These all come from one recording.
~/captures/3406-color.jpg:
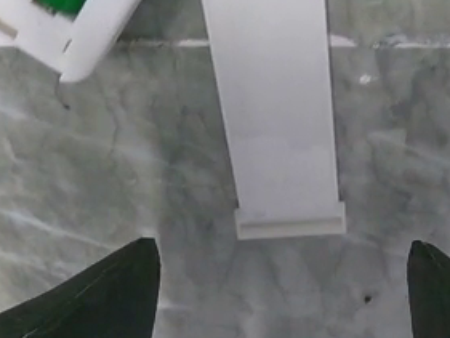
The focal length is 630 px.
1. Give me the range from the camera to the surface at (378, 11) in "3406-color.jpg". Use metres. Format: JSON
{"answer_m": 0.123}
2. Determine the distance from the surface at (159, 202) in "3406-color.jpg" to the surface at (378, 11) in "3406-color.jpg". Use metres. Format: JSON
{"answer_m": 0.069}
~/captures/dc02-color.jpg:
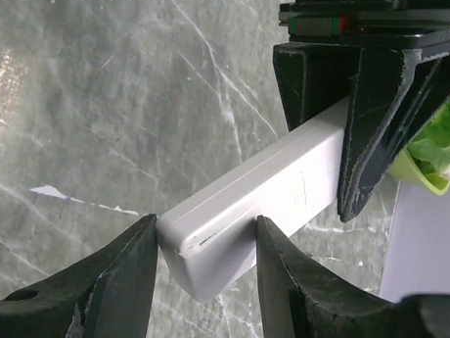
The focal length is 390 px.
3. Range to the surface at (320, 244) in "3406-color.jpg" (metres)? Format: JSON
{"answer_m": 0.158}
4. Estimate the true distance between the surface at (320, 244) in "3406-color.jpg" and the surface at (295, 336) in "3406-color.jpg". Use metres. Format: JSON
{"answer_m": 0.035}
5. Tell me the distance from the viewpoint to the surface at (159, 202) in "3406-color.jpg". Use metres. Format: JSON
{"answer_m": 0.156}
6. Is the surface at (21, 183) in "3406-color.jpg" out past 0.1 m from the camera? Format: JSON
{"answer": true}
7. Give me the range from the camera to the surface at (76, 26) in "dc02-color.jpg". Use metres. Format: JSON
{"answer_m": 0.268}
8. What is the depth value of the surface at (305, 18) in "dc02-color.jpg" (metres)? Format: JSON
{"answer_m": 0.167}
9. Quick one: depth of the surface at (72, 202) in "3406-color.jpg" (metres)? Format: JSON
{"answer_m": 0.159}
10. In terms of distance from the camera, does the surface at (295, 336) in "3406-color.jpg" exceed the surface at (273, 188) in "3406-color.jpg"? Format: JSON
{"answer": true}
